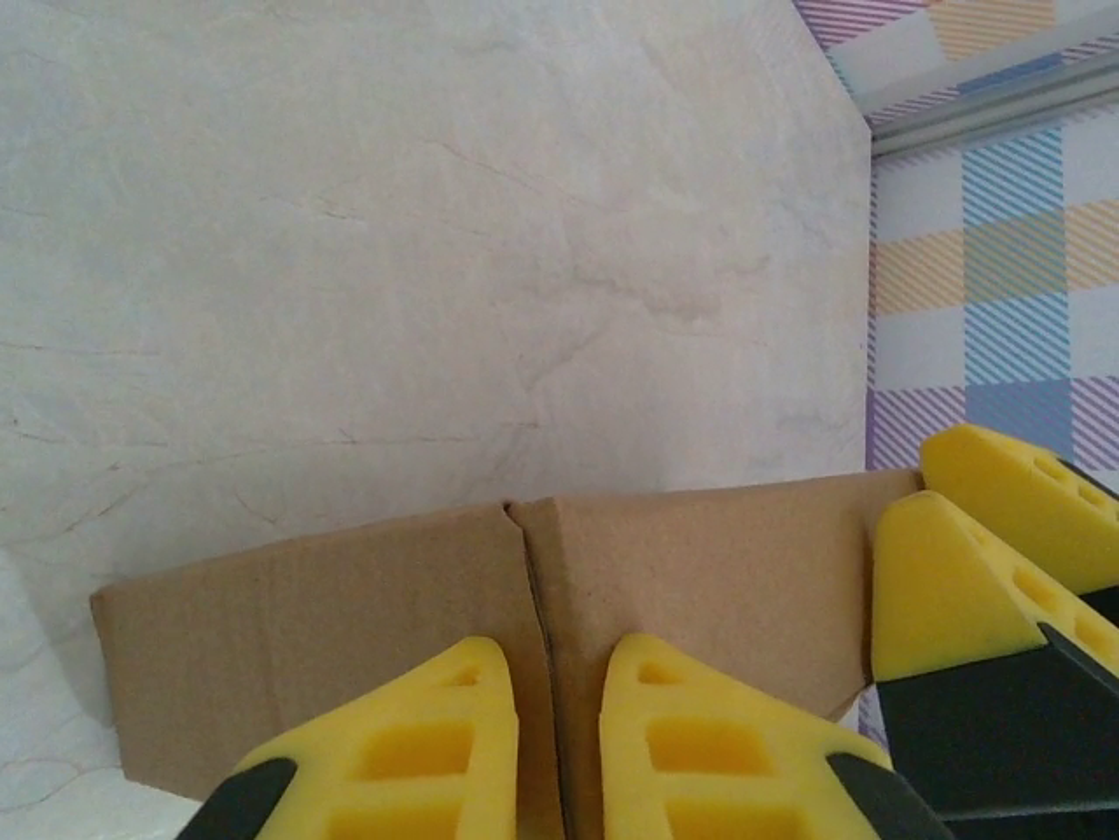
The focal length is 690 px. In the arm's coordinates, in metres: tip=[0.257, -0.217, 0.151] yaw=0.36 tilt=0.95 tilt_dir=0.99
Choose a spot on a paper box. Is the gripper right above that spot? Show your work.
Paper box: pixel (315, 613)
Where the gripper would land: (555, 682)
Offset right in the image ≈ -0.003 m
Offset up in the image ≈ 0.002 m
Image right, in the arm's axes = (cos(yaw), sin(yaw)) = (cos(0.36), sin(0.36)) = (0.936, 0.352)
Image up, in the arm's axes = (-sin(yaw), cos(yaw)) = (-0.352, 0.936)
Move = offset right * image right + offset up * image up = -0.003 * (0.936, 0.352) + 0.002 * (-0.352, 0.936) = (-0.004, 0.001) m
Goal = tip + move = (0.257, -0.217) + (-0.004, 0.001) = (0.253, -0.216) m
Distance to move = sqrt((-0.004)^2 + 0.001^2) = 0.004 m
Lined up (within 0.02 m)? 0.004 < 0.02, so yes
